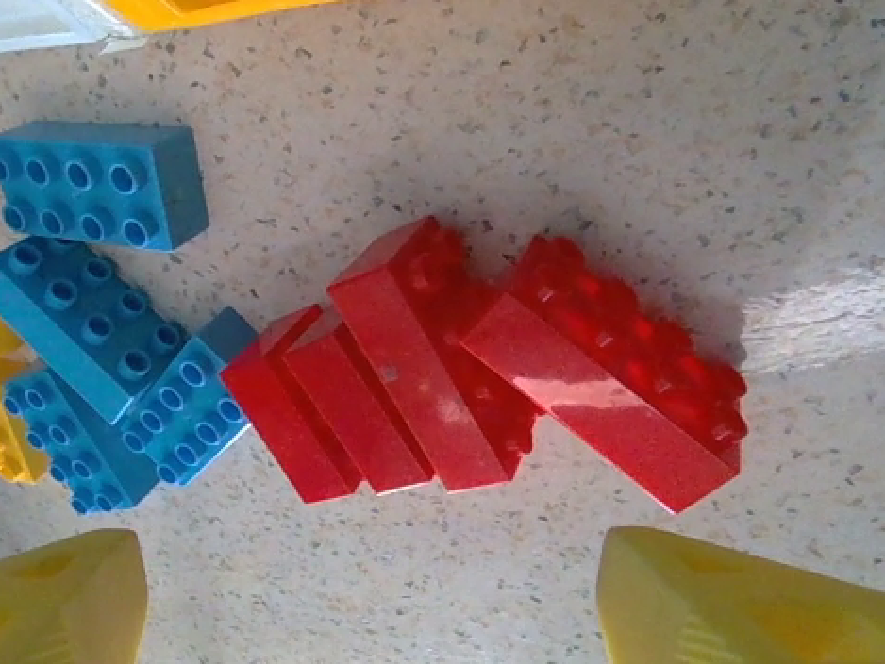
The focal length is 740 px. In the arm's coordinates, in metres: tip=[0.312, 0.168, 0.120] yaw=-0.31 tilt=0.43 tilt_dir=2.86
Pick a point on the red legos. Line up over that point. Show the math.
Red legos: at (480, 370)
Where the gripper would land: (528, 291)
Gap right in the image ≈ -0.011 m
Gap up in the image ≈ -0.025 m
Image right, in the arm's axes = (cos(yaw), sin(yaw)) = (cos(-0.31), sin(-0.31)) = (0.952, -0.305)
Image up, in the arm's axes = (-sin(yaw), cos(yaw)) = (0.305, 0.952)
Move = gap right × image right + gap up × image up = -0.011 × (0.952, -0.305) + (-0.025) × (0.305, 0.952) = (-0.018, -0.020) m
New position = tip + move = (0.312, 0.168) + (-0.018, -0.020) = (0.294, 0.148) m
Length of the move = √((-0.018)² + (-0.020)²) = 0.027 m
Lined up to begin with (within 0.02 m)? 0.027 ≥ 0.02, so no
